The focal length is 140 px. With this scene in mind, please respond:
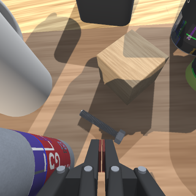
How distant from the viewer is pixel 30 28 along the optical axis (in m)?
0.218

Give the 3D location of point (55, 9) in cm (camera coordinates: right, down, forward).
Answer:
(-7.2, -15.1, 23.0)

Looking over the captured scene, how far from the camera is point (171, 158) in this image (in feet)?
0.446

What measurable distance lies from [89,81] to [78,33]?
8.4 cm

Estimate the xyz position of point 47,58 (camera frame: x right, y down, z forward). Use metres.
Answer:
(-0.070, -0.055, 0.194)

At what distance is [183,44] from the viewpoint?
0.539ft

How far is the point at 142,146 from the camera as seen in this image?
142 millimetres

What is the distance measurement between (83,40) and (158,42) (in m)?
0.107

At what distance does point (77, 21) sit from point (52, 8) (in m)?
0.057

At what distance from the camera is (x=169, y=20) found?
0.651 ft

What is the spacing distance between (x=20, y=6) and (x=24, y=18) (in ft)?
0.106

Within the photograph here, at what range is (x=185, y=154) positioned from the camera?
5.35 inches

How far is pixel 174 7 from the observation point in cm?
20.7

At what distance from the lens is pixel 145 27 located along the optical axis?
19.7 centimetres

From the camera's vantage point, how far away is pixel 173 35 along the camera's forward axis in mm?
175

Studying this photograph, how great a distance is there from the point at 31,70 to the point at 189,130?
170 mm

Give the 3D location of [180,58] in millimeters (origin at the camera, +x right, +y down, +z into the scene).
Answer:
(108, -51, 173)

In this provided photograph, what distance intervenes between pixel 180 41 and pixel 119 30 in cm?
8.5
